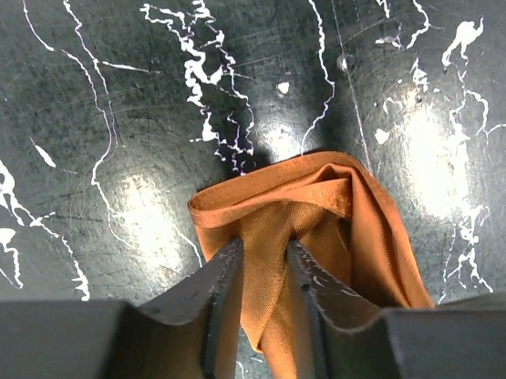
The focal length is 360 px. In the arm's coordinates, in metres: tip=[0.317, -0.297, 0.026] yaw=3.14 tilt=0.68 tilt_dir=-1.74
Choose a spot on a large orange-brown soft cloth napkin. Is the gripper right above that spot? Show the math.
Large orange-brown soft cloth napkin: pixel (320, 199)
Going straight down, the gripper lands at: (266, 246)
Gap right in the image ≈ 0.021 m
Gap up in the image ≈ 0.022 m
Image right, in the arm's axes = (cos(yaw), sin(yaw)) = (cos(3.14), sin(3.14)) = (-1.000, 0.002)
Image up, in the arm's axes = (-sin(yaw), cos(yaw)) = (-0.002, -1.000)
Move = gap right * image right + gap up * image up = 0.021 * (-1.000, 0.002) + 0.022 * (-0.002, -1.000) = (-0.021, -0.022) m
Target = tip + move = (0.317, -0.297) + (-0.021, -0.022) = (0.296, -0.319) m
Distance to move = sqrt((-0.021)^2 + (-0.022)^2) = 0.030 m
Lined up (within 0.02 m)? 0.030 >= 0.02, so no
